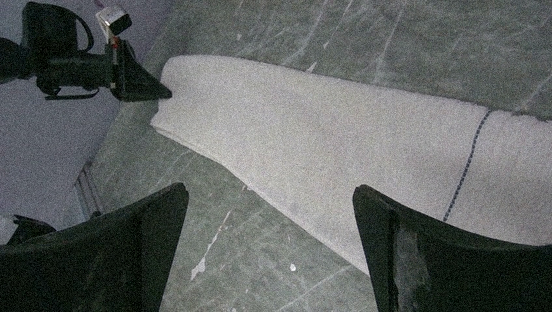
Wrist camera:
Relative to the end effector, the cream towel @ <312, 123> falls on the right.
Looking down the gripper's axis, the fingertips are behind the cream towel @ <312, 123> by 15.4 centimetres.
